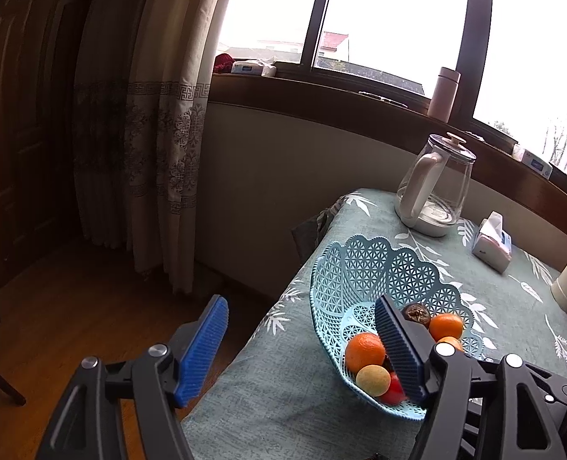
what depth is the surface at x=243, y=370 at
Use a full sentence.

The distance between the camera and the surface at x=243, y=370 comes out to 20.0 centimeters.

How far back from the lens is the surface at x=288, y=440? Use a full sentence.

As far as I can tell, the surface at x=288, y=440 is 14.6 centimeters from the camera.

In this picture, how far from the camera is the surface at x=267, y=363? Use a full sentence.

The range from the camera to the surface at x=267, y=363 is 20.4 centimeters.

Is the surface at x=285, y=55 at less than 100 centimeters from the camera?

yep

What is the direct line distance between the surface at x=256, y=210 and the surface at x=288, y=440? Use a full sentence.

The estimated distance from the surface at x=288, y=440 to the surface at x=256, y=210 is 80.9 centimeters.

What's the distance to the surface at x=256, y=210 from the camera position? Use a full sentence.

The z-distance from the camera to the surface at x=256, y=210 is 91.5 centimeters.

